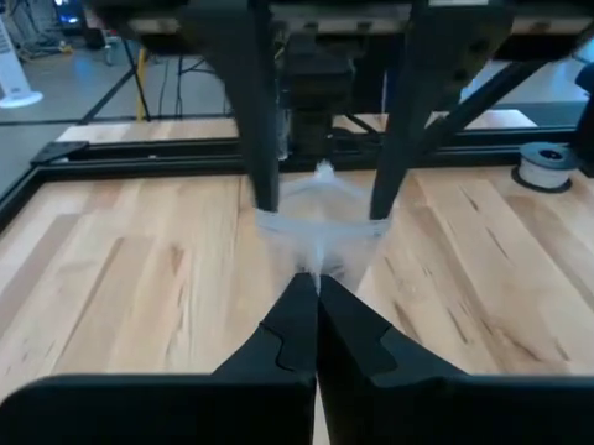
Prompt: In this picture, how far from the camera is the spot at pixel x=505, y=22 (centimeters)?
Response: 12.4 cm.

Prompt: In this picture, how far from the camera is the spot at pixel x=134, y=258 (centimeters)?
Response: 40.2 cm.

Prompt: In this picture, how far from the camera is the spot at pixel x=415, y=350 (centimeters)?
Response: 6.6 cm.

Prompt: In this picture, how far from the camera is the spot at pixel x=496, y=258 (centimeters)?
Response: 39.8 cm.

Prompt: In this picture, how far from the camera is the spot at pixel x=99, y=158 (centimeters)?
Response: 55.7 cm.

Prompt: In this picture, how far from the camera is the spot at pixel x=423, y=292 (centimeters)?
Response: 36.4 cm.

